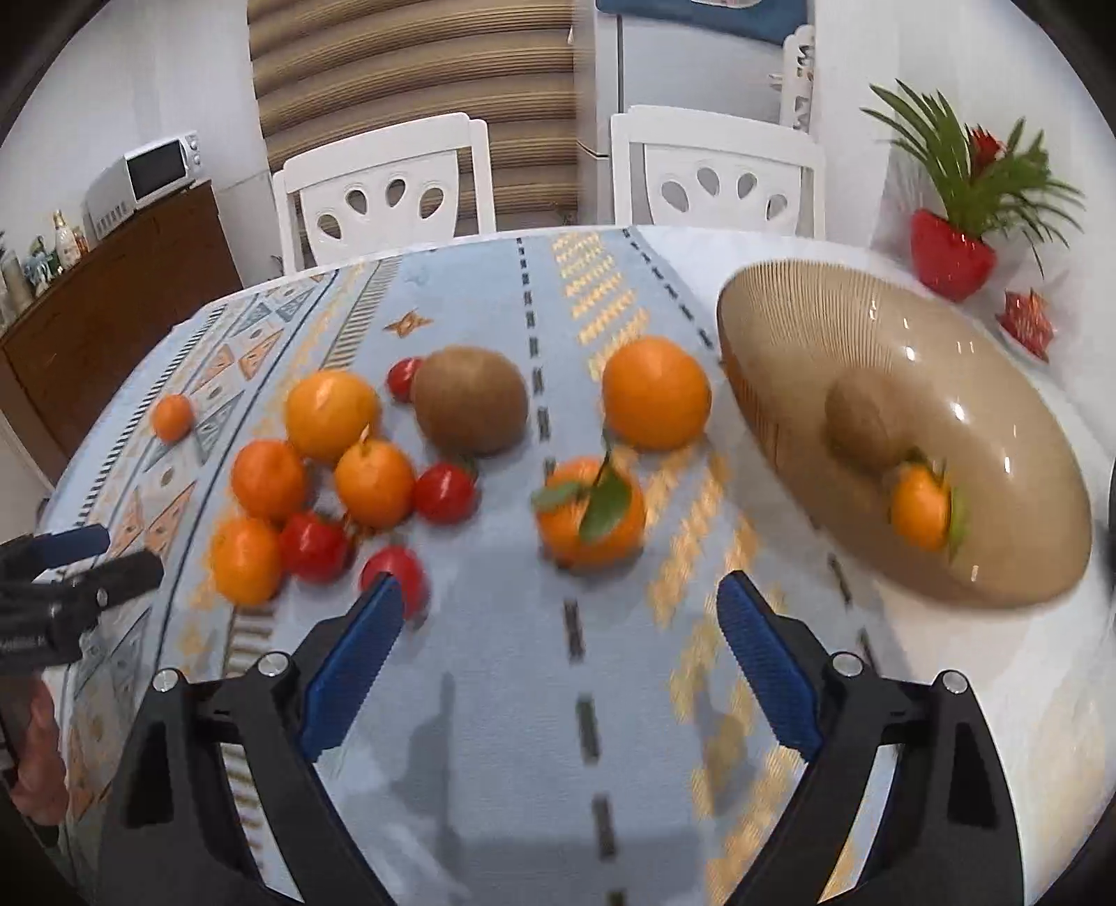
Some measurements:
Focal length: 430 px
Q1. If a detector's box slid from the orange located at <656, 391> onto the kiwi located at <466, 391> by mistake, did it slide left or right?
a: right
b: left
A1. b

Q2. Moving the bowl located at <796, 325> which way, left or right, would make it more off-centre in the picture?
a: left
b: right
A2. b

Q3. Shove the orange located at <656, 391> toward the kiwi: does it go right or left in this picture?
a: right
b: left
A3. b

